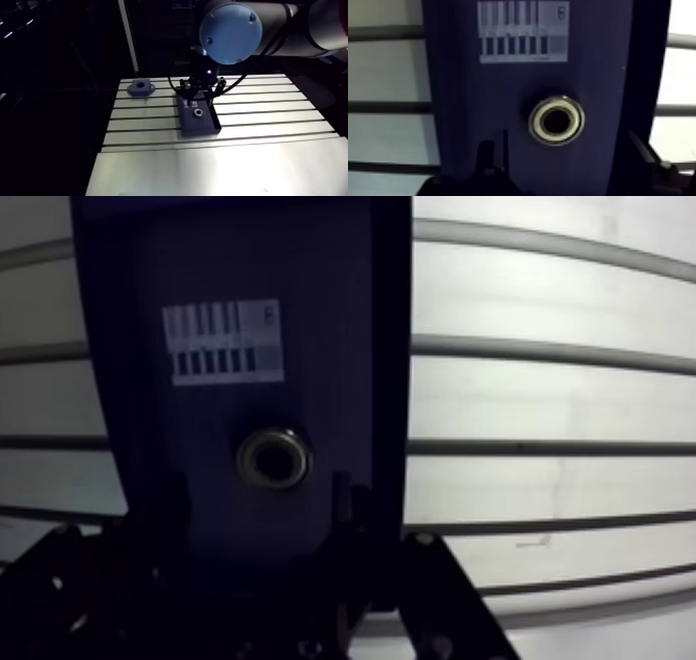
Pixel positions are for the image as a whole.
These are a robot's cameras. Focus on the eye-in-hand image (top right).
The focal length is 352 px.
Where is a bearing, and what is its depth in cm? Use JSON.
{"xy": [557, 120], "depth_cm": 21.1}
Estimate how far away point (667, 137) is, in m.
0.234
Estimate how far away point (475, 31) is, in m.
0.191
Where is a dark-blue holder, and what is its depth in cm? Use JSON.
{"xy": [611, 40], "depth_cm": 19.4}
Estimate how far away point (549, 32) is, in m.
0.191
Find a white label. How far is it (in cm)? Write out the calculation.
Pixel: (523, 32)
Opposite edges: (478, 32), (568, 30)
Apparent span = √((568 - 478)² + (32 - 30)²) = 90 px
Actual span ≈ 5.0 cm
Distance from the camera = focal length · actual span / apparent span = 352 · 5.0 / 90 = 19.6 cm
